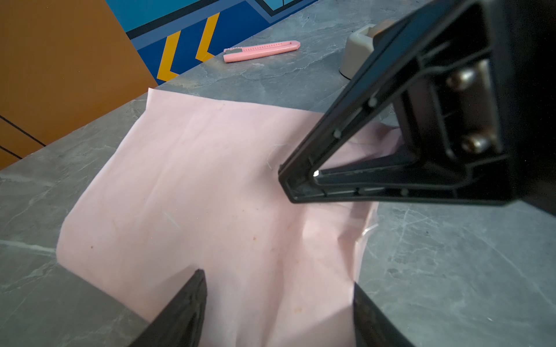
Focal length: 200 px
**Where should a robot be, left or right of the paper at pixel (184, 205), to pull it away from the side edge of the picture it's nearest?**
Right.

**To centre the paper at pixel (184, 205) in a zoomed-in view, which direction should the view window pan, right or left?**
Left.

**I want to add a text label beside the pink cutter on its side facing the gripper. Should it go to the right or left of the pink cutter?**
Right.

